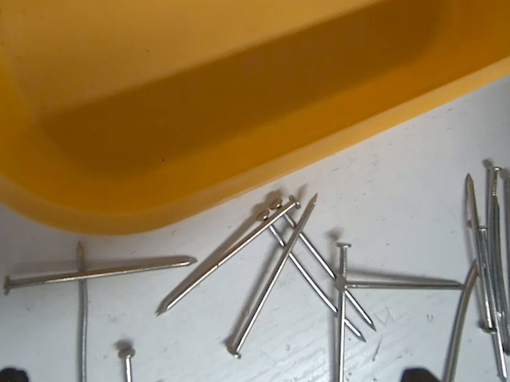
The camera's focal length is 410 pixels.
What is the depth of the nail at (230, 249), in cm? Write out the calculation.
Actual span: about 7.3 cm
Edge pixels: (159, 306), (295, 198)
Span in the image = sqrt((295 - 159)^2 + (306 - 198)^2) = 174 px
Distance = focal length * actual span / span in the image = 410 * 7.3 / 174 = 17.2 cm
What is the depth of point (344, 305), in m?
0.19
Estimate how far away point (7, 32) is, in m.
0.17
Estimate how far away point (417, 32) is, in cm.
21.3
